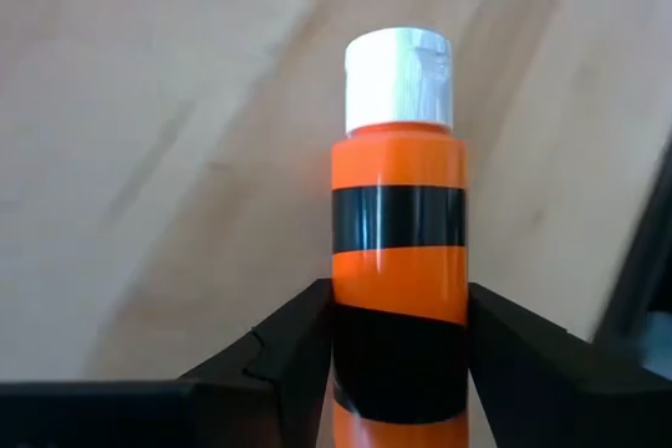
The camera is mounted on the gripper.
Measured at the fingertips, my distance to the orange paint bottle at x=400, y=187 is 37 millimetres.
